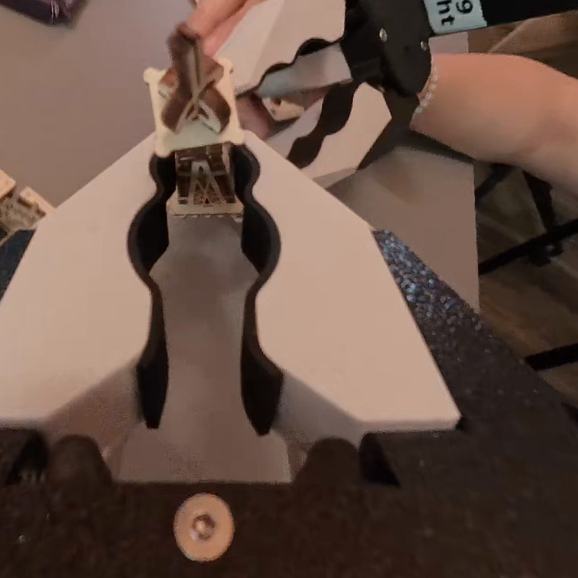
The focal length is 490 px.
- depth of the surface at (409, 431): 2.8 inches
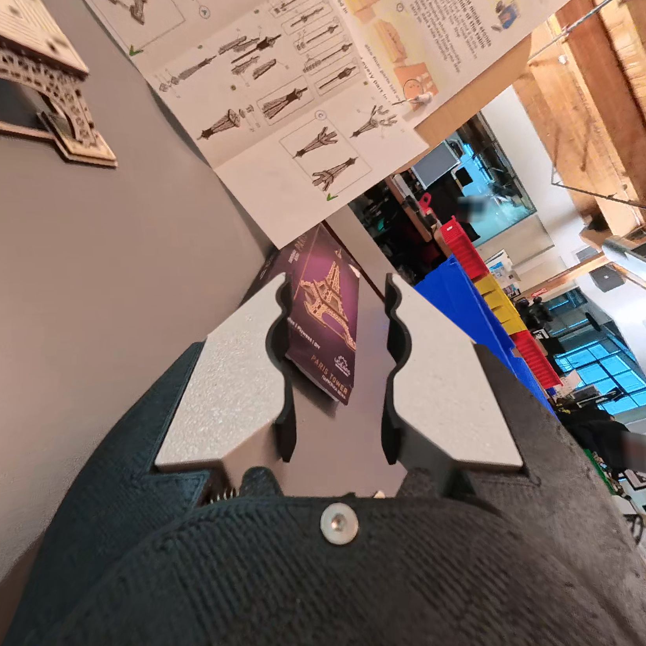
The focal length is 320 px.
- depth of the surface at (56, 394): 4.3 inches
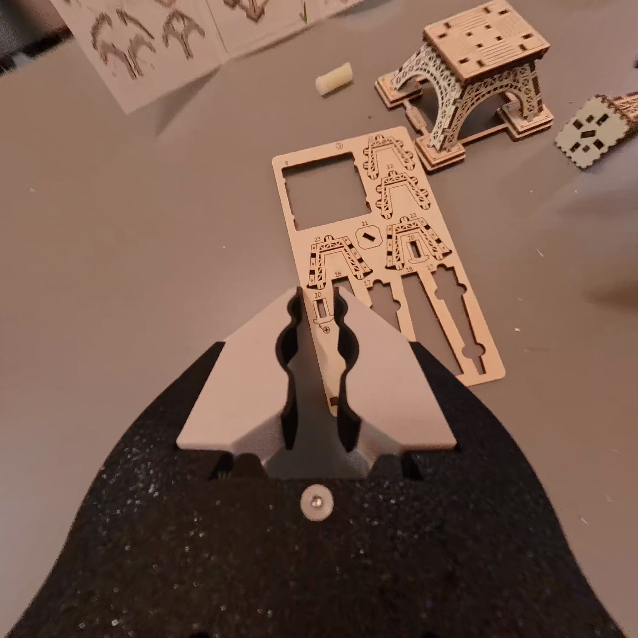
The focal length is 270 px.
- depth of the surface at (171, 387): 3.1 inches
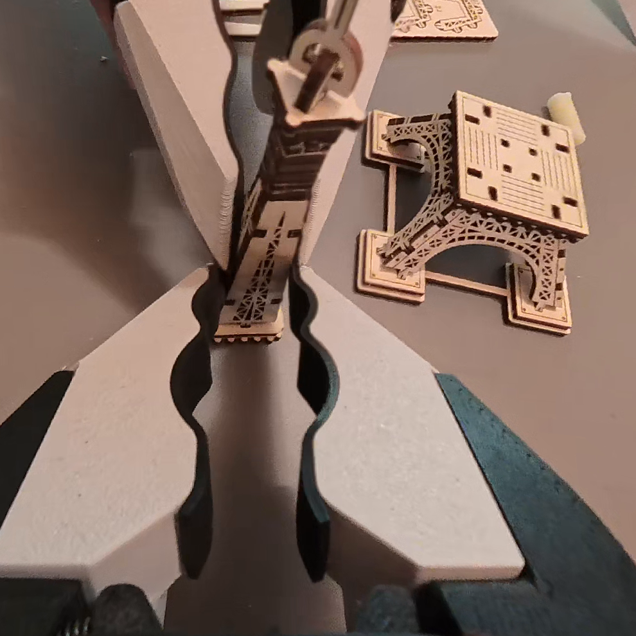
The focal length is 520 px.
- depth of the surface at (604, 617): 2.5 inches
